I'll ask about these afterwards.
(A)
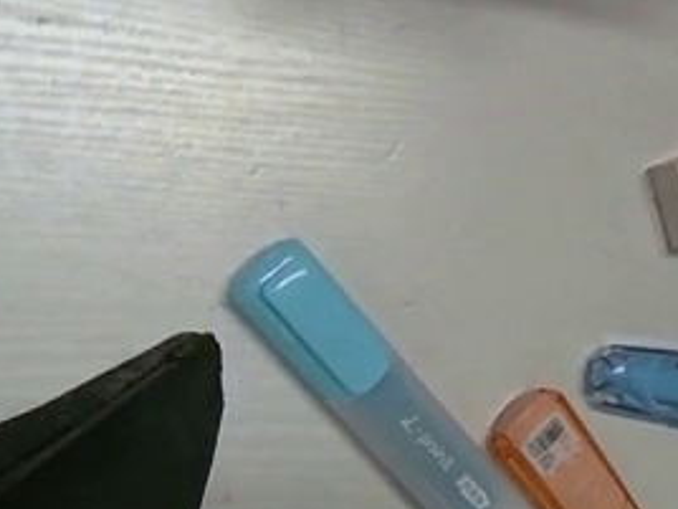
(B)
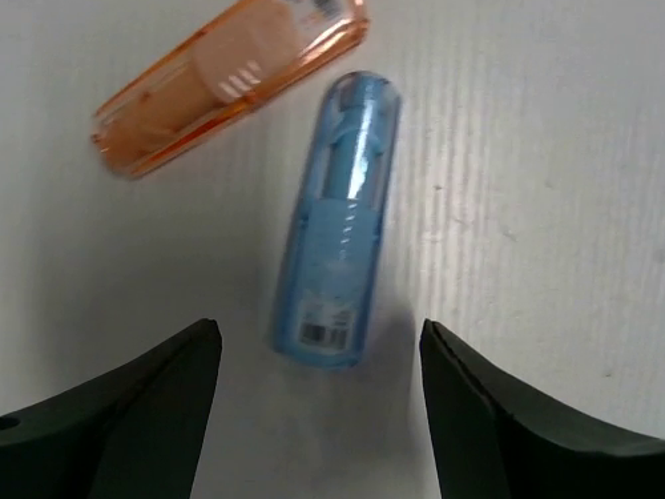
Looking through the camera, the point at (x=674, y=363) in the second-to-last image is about thirty-two centimetres away.
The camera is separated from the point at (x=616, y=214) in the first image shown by thirty-two centimetres.
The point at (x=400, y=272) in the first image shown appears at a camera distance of thirty centimetres.
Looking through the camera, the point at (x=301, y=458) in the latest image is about sixteen centimetres away.
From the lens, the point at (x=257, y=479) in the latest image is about sixteen centimetres away.
